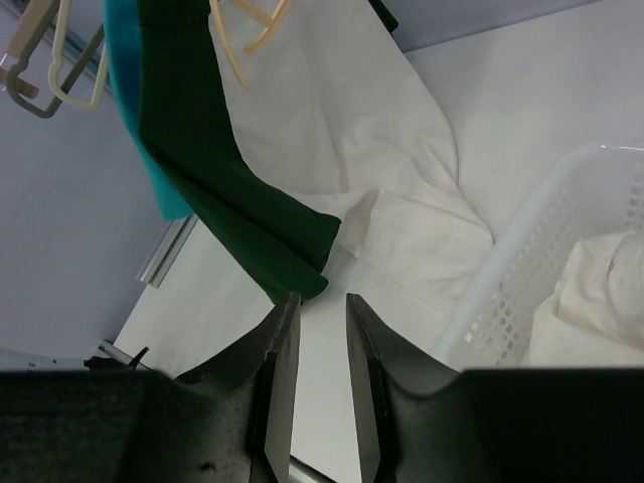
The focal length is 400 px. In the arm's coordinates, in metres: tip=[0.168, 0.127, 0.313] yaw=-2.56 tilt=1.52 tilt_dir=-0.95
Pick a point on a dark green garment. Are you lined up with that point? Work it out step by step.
Dark green garment: pixel (278, 238)
Going straight down, the gripper lands at: (508, 432)
Error right in the image ≈ -0.177 m
Error up in the image ≈ 0.211 m
Image right, in the arm's axes = (cos(yaw), sin(yaw)) = (cos(-2.56), sin(-2.56)) = (-0.836, -0.549)
Image up, in the arm's axes = (-sin(yaw), cos(yaw)) = (0.549, -0.836)
Move = error right · image right + error up · image up = -0.177 · (-0.836, -0.549) + 0.211 · (0.549, -0.836) = (0.264, -0.079) m
Goal = tip + move = (0.168, 0.127) + (0.264, -0.079) = (0.432, 0.048) m
Distance to move = √(0.264² + (-0.079)²) = 0.276 m
Lined up (within 0.02 m)? 0.276 ≥ 0.02, so no
